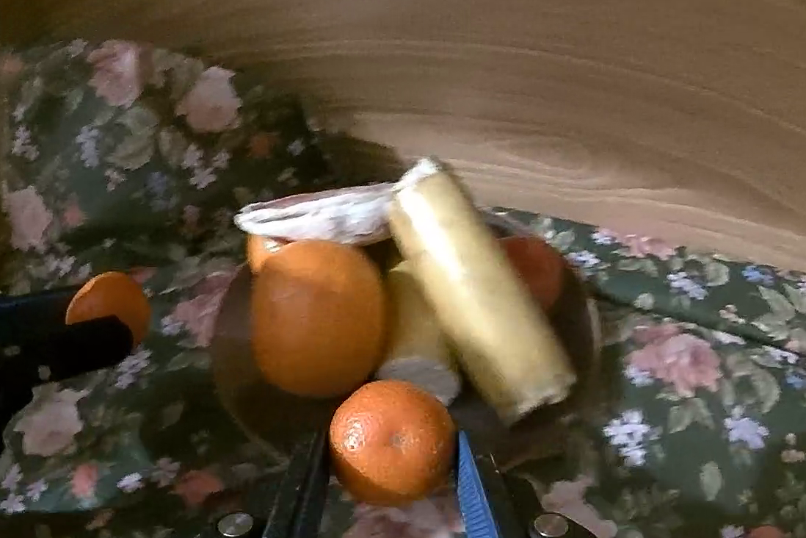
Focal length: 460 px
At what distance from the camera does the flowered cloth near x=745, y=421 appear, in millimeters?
Around 179 mm.

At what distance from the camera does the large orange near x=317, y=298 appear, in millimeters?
Around 163 mm.

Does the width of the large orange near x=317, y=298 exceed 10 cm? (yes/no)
No.

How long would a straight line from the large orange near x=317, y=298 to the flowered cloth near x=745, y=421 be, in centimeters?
Around 22 cm.

